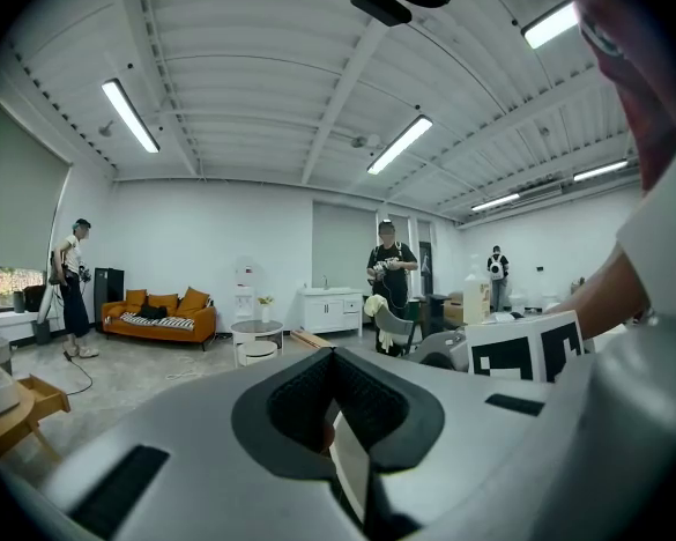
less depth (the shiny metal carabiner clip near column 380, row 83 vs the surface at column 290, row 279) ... not in view
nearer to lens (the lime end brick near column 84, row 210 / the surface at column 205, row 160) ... no lime end brick visible
